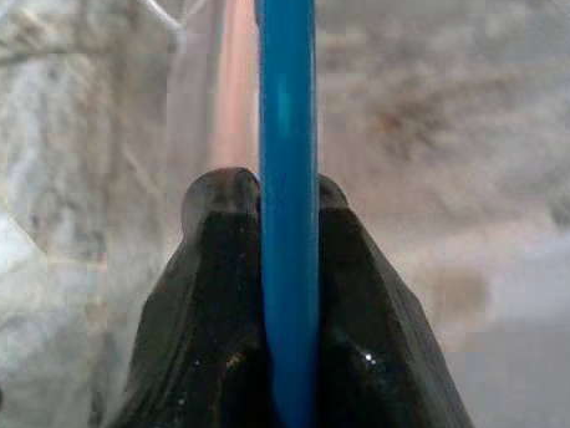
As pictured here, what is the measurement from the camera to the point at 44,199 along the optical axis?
0.80 meters

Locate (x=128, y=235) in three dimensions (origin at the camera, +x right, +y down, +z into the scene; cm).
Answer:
(-25.2, 3.5, 79.9)

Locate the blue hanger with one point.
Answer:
(288,142)

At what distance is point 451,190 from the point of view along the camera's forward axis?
0.97m

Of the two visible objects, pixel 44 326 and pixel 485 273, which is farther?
pixel 485 273

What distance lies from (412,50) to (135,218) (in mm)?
719

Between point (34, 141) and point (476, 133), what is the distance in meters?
0.85

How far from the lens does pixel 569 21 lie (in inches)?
50.51

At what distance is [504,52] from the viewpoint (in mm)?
1180

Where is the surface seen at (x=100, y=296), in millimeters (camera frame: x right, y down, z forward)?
(-277, 124, 744)

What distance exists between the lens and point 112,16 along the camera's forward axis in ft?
3.33

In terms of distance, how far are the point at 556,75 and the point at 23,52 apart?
115.2 cm

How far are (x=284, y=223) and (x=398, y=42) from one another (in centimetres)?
116.6

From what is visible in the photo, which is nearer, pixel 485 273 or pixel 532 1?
pixel 485 273

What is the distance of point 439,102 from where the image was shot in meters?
1.07

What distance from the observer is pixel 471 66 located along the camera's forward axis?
3.725ft

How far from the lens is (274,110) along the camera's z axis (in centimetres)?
6.1
